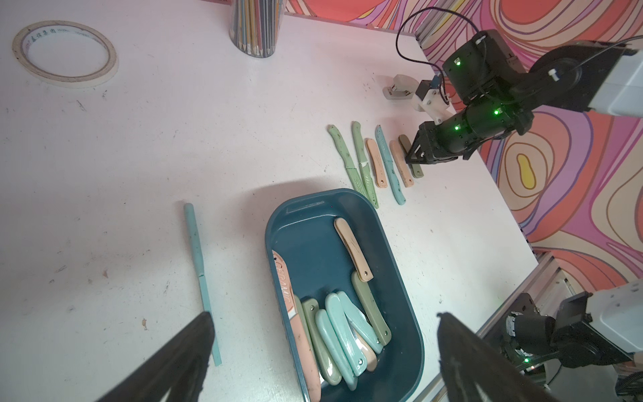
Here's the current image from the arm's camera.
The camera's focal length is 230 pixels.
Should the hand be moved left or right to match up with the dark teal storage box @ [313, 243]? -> Left, that's it.
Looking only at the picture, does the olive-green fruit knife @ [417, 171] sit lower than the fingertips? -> No.
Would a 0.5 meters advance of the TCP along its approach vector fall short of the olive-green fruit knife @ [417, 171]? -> No.
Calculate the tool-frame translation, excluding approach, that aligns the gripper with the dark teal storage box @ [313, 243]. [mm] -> Aligning the claw with the dark teal storage box @ [313, 243] in gripper coordinates takes 13 millimeters left and 117 millimeters down.
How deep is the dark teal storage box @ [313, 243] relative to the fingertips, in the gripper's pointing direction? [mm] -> 204 millimeters forward.
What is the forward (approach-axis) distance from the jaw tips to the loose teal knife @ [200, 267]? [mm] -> The loose teal knife @ [200, 267] is 137 millimeters ahead.
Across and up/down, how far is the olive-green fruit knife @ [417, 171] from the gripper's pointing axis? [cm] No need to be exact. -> To line the gripper up with the olive-green fruit knife @ [417, 171] in its own frame, it should move 20 centimeters right and 8 centimeters down.
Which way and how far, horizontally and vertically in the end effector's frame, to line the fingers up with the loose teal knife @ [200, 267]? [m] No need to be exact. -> In the tool frame, pointing the fingers straight at the loose teal knife @ [200, 267] calls for a shift of 0.14 meters left and 0.10 meters down.
